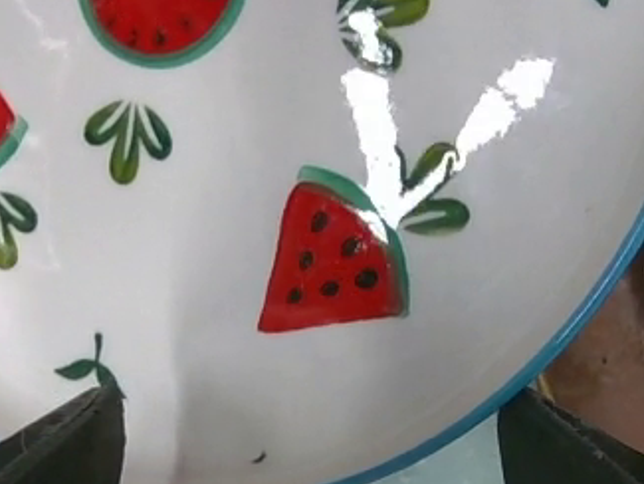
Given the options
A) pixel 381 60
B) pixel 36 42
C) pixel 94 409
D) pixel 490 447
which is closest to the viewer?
pixel 94 409

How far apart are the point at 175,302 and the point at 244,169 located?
1.38 inches

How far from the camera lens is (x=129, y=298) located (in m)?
0.18

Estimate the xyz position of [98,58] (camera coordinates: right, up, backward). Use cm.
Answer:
(-5.2, 4.2, -18.4)

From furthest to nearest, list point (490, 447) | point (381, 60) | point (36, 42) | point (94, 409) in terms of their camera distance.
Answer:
1. point (490, 447)
2. point (36, 42)
3. point (381, 60)
4. point (94, 409)

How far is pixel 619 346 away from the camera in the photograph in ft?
0.72

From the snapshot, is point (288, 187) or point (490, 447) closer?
point (288, 187)

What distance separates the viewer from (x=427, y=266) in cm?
16.4

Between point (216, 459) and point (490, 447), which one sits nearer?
point (216, 459)

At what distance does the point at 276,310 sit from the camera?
0.17m

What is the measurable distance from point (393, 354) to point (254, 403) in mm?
33

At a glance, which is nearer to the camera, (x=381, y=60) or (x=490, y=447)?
(x=381, y=60)

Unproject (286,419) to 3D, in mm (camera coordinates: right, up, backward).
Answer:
(-8, -39, -167)

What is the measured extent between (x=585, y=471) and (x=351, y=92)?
0.316 ft

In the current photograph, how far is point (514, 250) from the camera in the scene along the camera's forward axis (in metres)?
0.15

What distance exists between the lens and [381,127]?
0.545 ft

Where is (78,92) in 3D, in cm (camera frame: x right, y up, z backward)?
(-5.7, 3.5, -18.6)

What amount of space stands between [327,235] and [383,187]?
0.02 m

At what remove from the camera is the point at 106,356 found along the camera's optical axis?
183mm

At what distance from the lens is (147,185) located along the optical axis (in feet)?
0.60

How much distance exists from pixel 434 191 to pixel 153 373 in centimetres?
7.7

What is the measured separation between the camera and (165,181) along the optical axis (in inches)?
7.17
